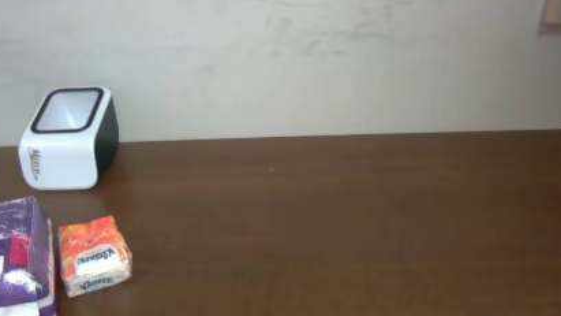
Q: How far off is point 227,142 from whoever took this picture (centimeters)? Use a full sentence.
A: The depth of point 227,142 is 62.6 cm.
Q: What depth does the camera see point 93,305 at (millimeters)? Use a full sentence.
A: Point 93,305 sits 337 mm from the camera.
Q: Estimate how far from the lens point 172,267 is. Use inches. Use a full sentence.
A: The range from the camera to point 172,267 is 15.0 in.
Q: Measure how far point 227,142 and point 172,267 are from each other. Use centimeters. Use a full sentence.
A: The distance from point 227,142 to point 172,267 is 27.3 cm.
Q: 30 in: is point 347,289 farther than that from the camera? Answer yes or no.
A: No.
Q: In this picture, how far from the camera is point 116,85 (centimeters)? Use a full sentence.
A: Relative to the camera, point 116,85 sits at a depth of 60.7 cm.
